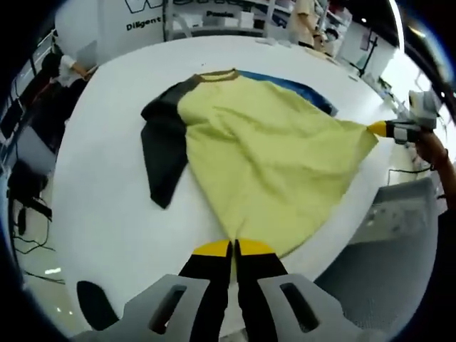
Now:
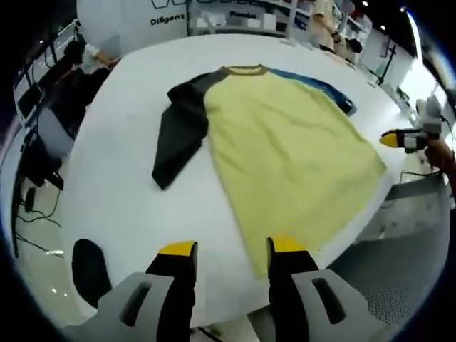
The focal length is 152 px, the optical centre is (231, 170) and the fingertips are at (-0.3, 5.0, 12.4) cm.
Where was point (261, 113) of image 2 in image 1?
[234, 121]
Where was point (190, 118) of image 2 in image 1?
[168, 132]
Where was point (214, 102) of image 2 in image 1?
[187, 113]
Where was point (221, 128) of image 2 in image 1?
[197, 140]
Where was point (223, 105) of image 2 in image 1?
[196, 115]
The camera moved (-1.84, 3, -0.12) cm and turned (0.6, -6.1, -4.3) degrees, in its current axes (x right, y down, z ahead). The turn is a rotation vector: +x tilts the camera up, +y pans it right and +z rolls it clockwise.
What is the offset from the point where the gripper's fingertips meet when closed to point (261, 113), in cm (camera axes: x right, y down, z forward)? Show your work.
Same point in image 1: (234, 121)
Lens distortion: too large to triangulate
Depth ≈ 24.9 cm
Right of the camera ≈ 5.3 cm
Down from the camera ≈ -10.0 cm
Offset = (right, down, depth) - fingertips = (5.3, -10.0, 24.9) - (-0.3, 5.0, 12.4) = (5.6, -15.0, 12.5) cm
If I closed now, would that point be between the fingertips? no
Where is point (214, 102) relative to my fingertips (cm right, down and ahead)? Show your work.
Same point in image 1: (187, 113)
Lens distortion: too large to triangulate
Depth ≈ 23.0 cm
Right of the camera ≈ -2.8 cm
Down from the camera ≈ -11.1 cm
Offset = (right, down, depth) - fingertips = (-2.8, -11.1, 23.0) - (-0.3, 5.0, 12.4) = (-2.5, -16.1, 10.6) cm
If I closed now, would that point be between the fingertips? no
